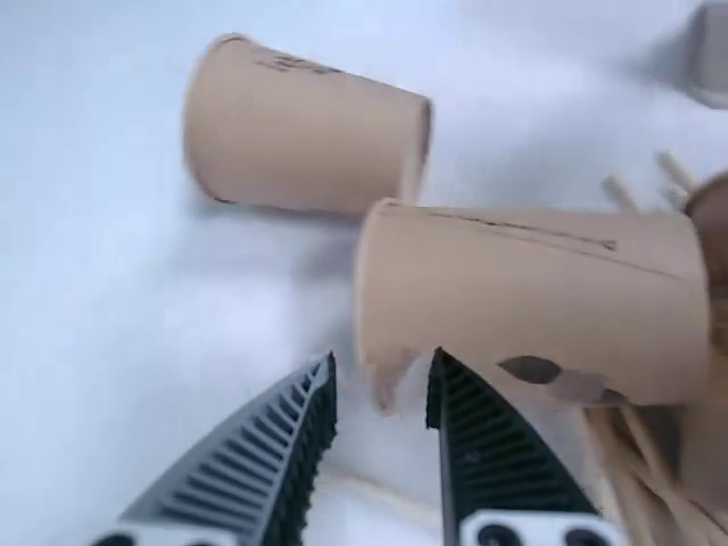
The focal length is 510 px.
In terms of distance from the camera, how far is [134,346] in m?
0.218

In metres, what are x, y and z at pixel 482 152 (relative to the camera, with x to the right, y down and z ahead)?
(0.052, -0.053, 0.228)

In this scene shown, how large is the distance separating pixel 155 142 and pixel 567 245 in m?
0.221

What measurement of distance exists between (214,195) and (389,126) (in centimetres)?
7.7

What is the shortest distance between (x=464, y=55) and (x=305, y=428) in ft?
0.708

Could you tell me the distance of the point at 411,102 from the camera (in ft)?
0.617

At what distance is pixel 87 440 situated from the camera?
20.4cm

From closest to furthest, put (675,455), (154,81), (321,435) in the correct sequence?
(321,435)
(675,455)
(154,81)

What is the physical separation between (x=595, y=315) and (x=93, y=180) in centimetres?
24.8

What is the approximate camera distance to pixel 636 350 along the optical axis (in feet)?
0.410

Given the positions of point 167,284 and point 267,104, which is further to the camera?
point 167,284

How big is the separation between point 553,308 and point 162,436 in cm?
15.3

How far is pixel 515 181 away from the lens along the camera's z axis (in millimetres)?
219

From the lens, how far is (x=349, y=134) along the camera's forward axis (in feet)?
0.601

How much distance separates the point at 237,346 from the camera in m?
0.209

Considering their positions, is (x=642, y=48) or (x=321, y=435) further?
(x=642, y=48)

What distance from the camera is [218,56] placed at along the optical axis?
0.622 feet

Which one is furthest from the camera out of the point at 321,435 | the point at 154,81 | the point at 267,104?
the point at 154,81

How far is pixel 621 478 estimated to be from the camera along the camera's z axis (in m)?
0.162

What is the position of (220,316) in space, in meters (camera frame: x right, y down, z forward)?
(-0.061, 0.019, 0.216)

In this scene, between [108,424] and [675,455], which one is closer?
[675,455]

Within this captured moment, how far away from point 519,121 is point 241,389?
0.167 metres

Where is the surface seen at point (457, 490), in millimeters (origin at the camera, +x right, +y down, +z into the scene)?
(15, 36, 84)
